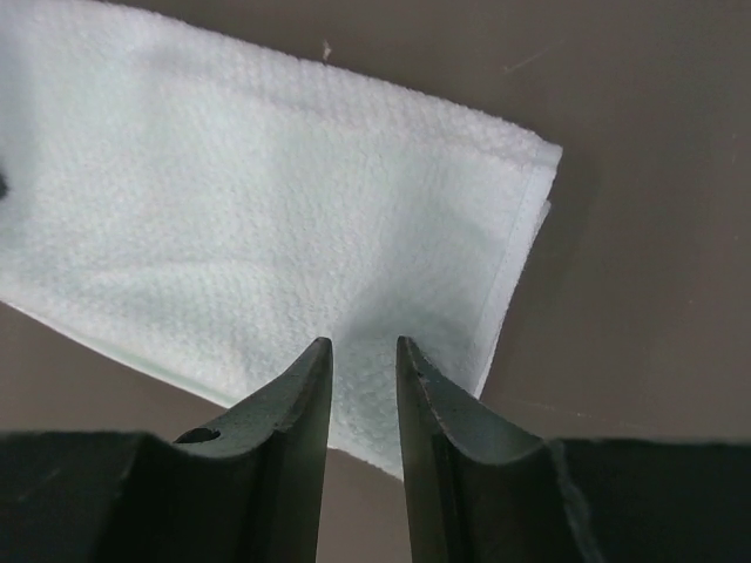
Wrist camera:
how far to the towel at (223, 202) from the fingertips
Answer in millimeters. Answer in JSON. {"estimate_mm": 76}
